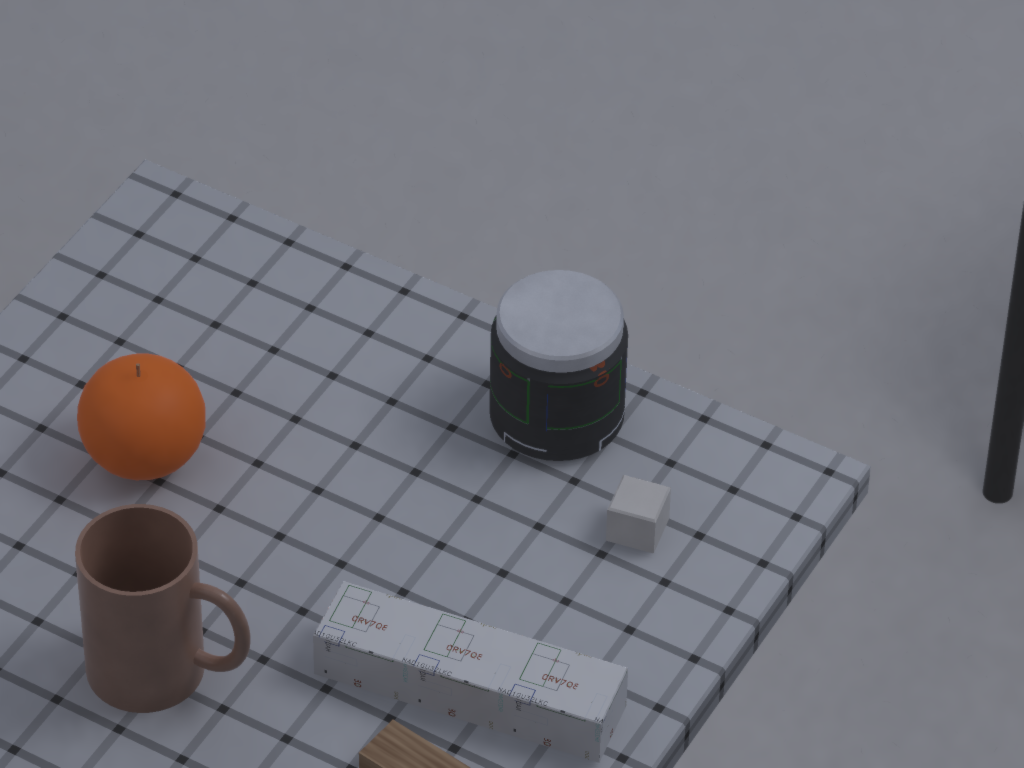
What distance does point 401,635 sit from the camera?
2.599 meters

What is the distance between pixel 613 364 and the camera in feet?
8.879

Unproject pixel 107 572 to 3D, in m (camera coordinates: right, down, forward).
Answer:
(-0.250, 0.117, 2.604)

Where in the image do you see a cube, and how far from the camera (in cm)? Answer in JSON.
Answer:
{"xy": [638, 514], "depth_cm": 268.0}

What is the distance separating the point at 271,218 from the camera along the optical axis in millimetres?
2909

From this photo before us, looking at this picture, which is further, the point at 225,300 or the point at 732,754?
the point at 732,754

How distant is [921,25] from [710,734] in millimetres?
966

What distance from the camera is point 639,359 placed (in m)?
3.974

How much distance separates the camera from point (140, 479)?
271.7cm

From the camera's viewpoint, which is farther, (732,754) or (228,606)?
(732,754)

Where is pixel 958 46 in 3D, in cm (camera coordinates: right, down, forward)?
(45.5, -34.4, 428.8)

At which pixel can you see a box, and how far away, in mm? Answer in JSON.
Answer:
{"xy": [470, 671], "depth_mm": 2580}

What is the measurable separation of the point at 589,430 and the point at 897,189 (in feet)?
4.796

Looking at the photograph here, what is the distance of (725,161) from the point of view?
416.4 centimetres

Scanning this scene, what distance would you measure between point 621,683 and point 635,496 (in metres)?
0.159

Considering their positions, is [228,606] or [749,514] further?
[749,514]

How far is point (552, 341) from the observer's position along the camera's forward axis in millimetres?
2693

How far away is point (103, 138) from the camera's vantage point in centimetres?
417.4

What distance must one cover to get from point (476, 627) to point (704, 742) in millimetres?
1079
